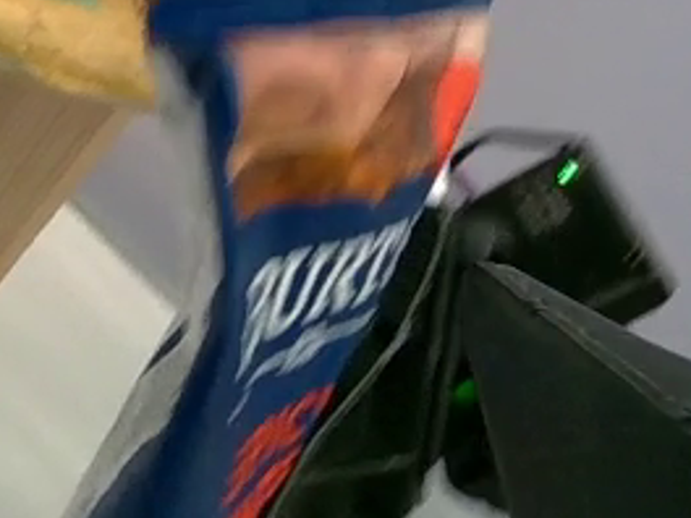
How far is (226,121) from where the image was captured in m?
0.152

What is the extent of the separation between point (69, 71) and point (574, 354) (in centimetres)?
42.5

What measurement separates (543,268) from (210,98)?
0.241 meters

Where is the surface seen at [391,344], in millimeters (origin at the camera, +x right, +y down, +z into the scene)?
(12, 23, 289)

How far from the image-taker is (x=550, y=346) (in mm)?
123

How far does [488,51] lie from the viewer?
2.444 feet

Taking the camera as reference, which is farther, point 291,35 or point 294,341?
point 294,341

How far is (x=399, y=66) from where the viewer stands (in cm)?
19.2

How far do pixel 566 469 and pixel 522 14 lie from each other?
647mm

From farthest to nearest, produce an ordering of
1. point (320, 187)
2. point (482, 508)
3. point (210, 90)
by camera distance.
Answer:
point (482, 508), point (320, 187), point (210, 90)

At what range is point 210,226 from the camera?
162 mm

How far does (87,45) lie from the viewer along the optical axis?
0.500 meters

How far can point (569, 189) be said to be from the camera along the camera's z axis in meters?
0.371

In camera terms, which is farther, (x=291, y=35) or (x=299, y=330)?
(x=299, y=330)

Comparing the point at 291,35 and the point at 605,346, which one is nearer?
the point at 605,346

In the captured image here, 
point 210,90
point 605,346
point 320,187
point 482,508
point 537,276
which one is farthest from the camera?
point 482,508

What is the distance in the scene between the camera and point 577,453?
0.117 m

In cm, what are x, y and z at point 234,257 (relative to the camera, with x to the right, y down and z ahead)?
(-1.8, 0.0, 16.6)

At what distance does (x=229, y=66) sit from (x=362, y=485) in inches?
7.32

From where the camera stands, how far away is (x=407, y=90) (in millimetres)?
198

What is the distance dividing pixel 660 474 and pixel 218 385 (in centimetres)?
9.0

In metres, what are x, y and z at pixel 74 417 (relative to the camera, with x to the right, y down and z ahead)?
(-0.184, 0.108, 0.688)

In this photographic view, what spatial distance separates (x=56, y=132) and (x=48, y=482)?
223 millimetres
